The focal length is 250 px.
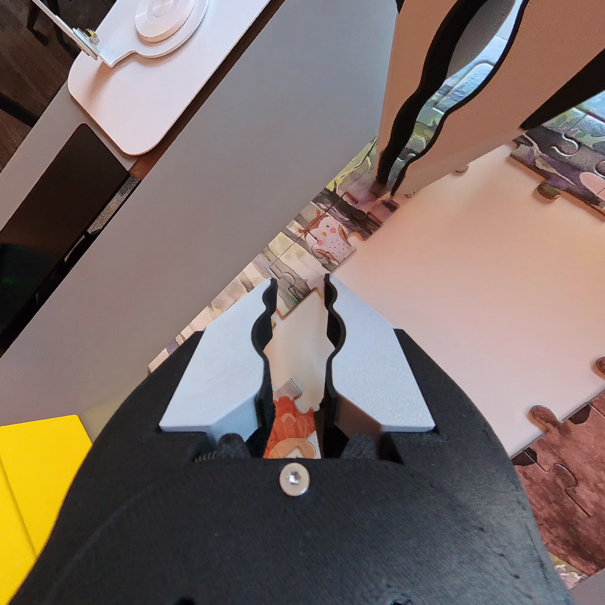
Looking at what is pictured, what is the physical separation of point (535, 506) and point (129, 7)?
1.555 ft

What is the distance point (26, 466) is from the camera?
0.15 m

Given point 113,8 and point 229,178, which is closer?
point 229,178

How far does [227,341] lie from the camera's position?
90 mm

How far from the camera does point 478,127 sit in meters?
0.09

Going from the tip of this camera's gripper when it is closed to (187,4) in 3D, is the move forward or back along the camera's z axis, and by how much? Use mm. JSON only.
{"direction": "forward", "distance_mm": 58}

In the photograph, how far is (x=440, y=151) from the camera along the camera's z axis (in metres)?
0.11

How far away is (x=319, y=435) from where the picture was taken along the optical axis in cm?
14.4

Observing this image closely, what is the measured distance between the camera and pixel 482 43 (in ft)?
0.38

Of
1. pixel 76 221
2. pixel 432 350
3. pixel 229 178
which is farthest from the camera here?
pixel 76 221

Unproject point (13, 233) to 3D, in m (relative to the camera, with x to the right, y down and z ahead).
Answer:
(-0.294, -0.071, 0.258)

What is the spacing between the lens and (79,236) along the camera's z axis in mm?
229

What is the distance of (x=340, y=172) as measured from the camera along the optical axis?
0.530 ft

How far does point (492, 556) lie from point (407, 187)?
0.461 ft

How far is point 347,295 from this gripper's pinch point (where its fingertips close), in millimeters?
45

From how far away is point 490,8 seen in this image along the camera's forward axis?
95 millimetres

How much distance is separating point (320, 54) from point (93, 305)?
259mm

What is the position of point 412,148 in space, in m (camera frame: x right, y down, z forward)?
(0.065, -0.091, 0.149)

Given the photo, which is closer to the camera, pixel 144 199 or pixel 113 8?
pixel 144 199

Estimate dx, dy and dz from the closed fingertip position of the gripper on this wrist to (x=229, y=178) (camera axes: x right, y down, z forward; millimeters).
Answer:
(-53, -77, 34)

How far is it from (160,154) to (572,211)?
27.9 centimetres

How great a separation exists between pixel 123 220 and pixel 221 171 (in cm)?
9.7

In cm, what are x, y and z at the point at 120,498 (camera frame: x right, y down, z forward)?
(-3.7, 3.9, 5.1)

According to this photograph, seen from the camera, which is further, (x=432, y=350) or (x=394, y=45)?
(x=432, y=350)

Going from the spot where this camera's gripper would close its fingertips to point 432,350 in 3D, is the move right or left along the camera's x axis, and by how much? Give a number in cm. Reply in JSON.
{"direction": "right", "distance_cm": 6.9}

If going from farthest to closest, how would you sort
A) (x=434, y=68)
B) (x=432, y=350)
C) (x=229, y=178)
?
1. (x=229, y=178)
2. (x=432, y=350)
3. (x=434, y=68)

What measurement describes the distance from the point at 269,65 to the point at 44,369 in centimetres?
30.8
